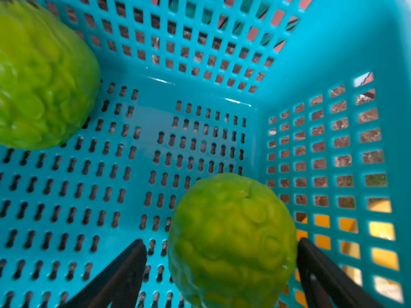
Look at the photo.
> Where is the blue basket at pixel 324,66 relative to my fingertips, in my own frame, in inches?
right by 2.7 inches, then up by 3.2 inches, then forward by 2.5 inches
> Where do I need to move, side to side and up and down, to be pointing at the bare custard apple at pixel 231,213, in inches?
right by 0.2 inches, then up by 1.1 inches
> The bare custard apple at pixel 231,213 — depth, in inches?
3.2 inches
